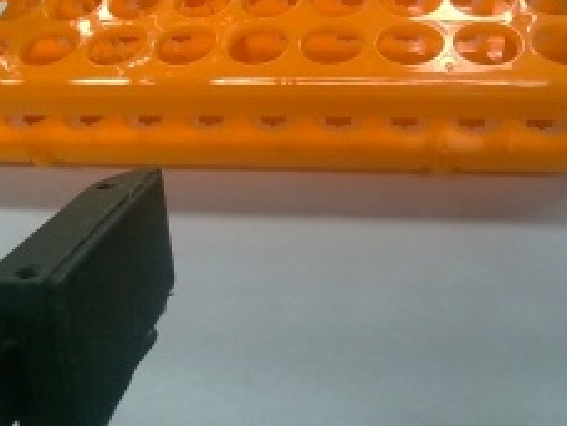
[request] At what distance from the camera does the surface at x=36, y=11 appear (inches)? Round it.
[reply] approx. 7 inches
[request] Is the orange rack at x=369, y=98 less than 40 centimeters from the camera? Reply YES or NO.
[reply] YES
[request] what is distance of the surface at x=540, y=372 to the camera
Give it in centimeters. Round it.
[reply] approx. 14 centimeters
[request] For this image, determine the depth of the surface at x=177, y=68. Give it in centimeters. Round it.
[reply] approx. 16 centimeters
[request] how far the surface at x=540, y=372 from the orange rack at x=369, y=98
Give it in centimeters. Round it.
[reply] approx. 9 centimeters
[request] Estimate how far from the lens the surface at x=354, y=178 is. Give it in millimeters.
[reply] approx. 191 millimeters
